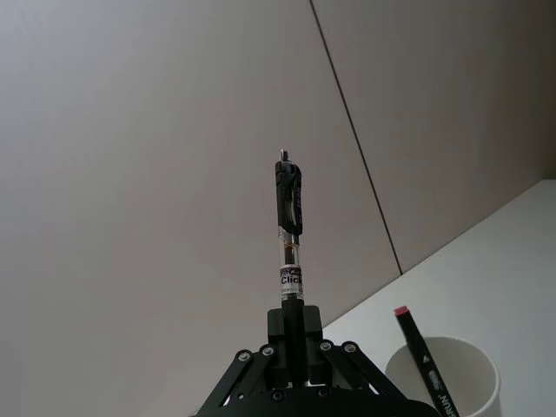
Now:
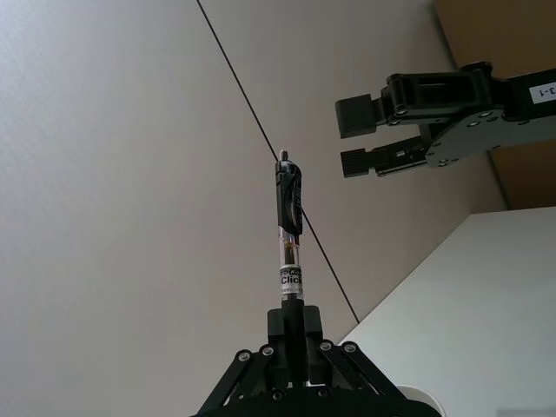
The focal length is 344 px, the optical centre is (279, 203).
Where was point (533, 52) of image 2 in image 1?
out of view
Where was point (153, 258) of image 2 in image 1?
[209, 184]
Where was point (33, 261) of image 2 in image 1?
[100, 174]
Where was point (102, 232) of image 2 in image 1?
[163, 153]
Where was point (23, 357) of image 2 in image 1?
[92, 259]
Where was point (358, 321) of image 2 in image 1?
[401, 273]
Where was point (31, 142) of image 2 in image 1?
[101, 54]
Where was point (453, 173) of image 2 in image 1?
[530, 133]
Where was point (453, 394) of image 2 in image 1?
[496, 356]
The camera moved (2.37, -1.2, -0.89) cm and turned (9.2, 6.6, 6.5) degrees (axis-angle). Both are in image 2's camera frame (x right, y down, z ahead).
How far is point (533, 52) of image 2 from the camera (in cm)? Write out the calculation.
Same point in image 1: out of view, so can't triangulate
Estimated depth ≈ 71.2 cm
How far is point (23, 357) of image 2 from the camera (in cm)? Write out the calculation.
Same point in image 1: (92, 259)
Lens distortion: small
Corrected for the turn = (92, 259) rotated by (-9.2, -6.6, -6.5) degrees = (38, 351)
Parallax in x = 38 − 23 = 15 px
Pixels from centre = 38 − 279 = -241 px
Depth = (focal length × move right − pixels from centre × move ahead) / parallax = (344 × 2.37 − (-241) × (-0.89)) / 15 = (815.28 − 214.49) / 15 = 600.79 / 15 = 40.1 cm
